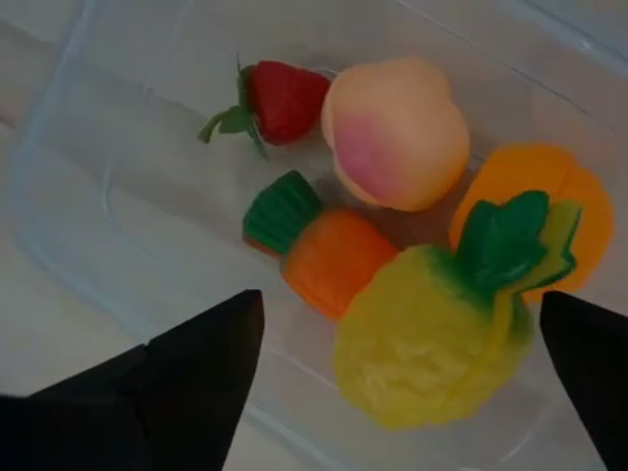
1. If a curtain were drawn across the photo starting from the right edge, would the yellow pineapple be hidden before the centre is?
yes
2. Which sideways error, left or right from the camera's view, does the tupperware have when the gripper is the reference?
left
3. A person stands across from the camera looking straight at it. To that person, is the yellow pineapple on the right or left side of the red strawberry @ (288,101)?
left
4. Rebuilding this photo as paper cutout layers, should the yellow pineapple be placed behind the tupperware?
no
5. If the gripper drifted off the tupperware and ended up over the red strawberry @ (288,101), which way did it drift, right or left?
right
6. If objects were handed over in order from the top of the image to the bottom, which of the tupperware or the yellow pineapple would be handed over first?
the tupperware
